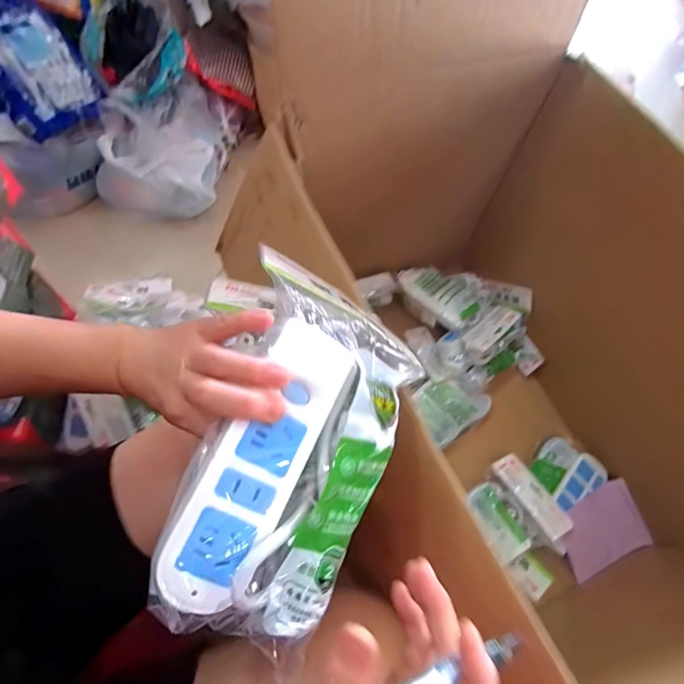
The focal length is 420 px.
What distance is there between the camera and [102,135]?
35.85 inches

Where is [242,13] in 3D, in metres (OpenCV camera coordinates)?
(-0.227, -0.752, 0.956)

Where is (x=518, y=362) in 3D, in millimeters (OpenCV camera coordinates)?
(386, 45, 914)

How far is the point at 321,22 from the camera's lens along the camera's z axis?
490mm

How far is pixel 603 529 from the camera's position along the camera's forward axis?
78.0 centimetres

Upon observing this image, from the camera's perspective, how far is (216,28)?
1.06m

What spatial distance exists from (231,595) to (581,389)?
3.688ft

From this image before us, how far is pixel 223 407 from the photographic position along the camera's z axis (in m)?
0.24

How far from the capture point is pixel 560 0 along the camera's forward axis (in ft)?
1.76

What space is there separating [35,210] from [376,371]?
106.8 cm

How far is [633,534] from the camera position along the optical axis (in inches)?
30.37

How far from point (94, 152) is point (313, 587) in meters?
1.05

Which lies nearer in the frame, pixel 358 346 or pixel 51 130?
pixel 358 346

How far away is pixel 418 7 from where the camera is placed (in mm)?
502

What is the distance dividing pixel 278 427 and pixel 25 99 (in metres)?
0.98

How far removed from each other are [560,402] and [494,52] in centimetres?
89.2

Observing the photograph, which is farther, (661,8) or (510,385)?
(661,8)

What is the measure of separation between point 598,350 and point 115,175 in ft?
4.19

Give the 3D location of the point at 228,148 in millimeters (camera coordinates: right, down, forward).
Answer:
(-316, -540, 1168)

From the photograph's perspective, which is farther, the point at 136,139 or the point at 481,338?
the point at 136,139

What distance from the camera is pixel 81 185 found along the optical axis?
3.241ft

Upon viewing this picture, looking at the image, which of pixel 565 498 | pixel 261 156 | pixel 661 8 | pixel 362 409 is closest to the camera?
pixel 362 409

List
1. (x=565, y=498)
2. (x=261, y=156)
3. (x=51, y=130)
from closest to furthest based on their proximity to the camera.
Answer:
(x=261, y=156) < (x=565, y=498) < (x=51, y=130)
